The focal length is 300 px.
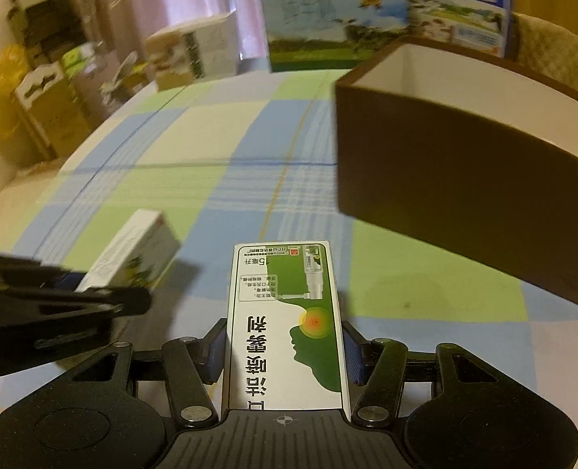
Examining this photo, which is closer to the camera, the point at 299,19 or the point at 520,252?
the point at 520,252

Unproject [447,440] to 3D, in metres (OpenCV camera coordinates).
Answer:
(0.031, 0.039, 0.042)

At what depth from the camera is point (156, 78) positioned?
550 mm

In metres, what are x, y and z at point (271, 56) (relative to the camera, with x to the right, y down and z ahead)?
(-0.032, -0.354, 0.526)

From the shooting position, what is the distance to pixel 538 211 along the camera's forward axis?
0.501 ft

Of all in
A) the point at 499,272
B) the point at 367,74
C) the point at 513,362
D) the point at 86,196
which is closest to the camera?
the point at 513,362

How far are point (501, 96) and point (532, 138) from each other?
24.9cm

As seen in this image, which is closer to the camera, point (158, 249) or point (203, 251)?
point (158, 249)

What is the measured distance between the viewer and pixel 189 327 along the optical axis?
0.204 m

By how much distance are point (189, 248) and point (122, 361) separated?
7.57 inches

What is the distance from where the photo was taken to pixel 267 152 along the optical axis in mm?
349

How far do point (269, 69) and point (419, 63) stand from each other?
341mm

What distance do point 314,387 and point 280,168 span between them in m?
0.255

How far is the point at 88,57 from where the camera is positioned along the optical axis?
3.377 ft

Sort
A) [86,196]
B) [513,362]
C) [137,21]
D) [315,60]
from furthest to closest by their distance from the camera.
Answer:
[137,21] → [315,60] → [86,196] → [513,362]

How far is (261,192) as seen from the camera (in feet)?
0.981

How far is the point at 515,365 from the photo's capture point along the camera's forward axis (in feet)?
0.498

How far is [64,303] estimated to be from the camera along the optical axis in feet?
0.334

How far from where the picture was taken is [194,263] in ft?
0.804

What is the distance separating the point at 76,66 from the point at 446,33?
150.7 centimetres

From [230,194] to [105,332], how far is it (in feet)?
0.680

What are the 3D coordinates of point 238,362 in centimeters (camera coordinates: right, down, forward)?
(-2.0, 5.2, 11.4)

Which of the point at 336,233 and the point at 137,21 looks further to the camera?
the point at 137,21
